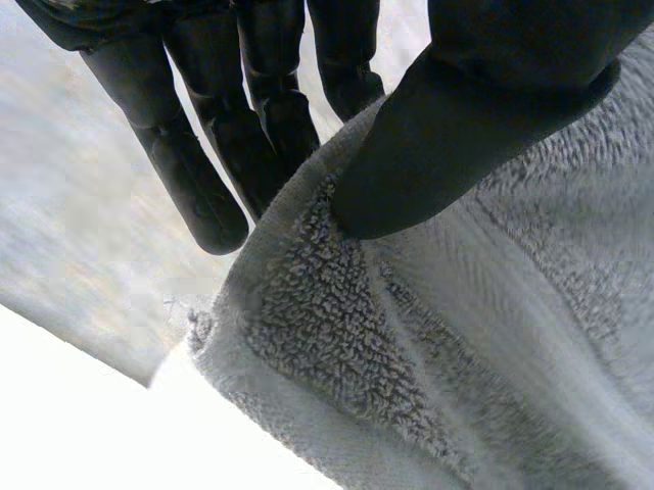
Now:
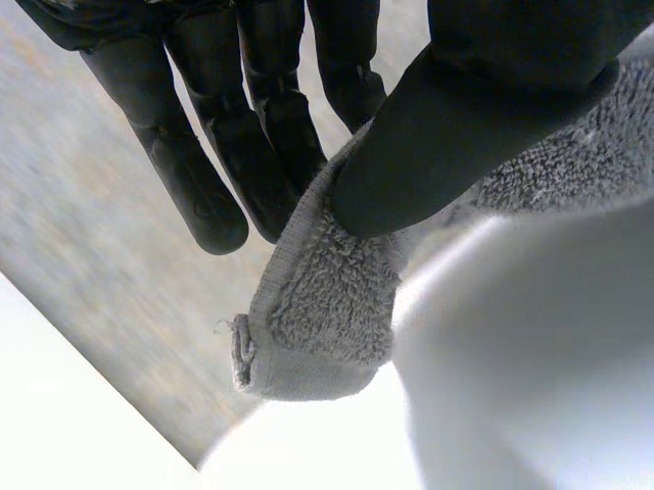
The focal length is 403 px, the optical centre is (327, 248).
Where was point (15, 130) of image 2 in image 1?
out of view
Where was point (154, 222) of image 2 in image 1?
[66, 185]
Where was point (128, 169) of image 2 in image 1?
[27, 137]
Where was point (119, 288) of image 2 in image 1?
[42, 251]
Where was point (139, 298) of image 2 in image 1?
[65, 257]
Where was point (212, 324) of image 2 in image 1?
[140, 270]
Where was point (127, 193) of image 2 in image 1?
[31, 160]
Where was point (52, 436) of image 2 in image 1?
[23, 383]
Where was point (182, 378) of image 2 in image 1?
[120, 319]
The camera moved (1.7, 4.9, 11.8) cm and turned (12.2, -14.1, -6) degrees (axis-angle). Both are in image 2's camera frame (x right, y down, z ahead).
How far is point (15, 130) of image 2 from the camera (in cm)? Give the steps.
Match in image 1: out of view, so can't triangulate
Depth by eye ~ 53.8 cm
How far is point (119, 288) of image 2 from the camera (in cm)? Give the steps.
Match in image 1: (42, 251)
Lens distortion: small
Corrected for the turn = (42, 251) rotated by (-12.2, 14.1, 6) degrees = (165, 311)
Parallax in x = 165 - 119 = 46 px
Pixels from centre = 165 - 327 = -162 px
Depth = (focal length * move right - pixels from centre * move ahead) / parallax = (403 * 1.7 - (-162) * 11.8) / 46 = (685.1 - (-1911.6)) / 46 = 2596.7 / 46 = 56.4 cm
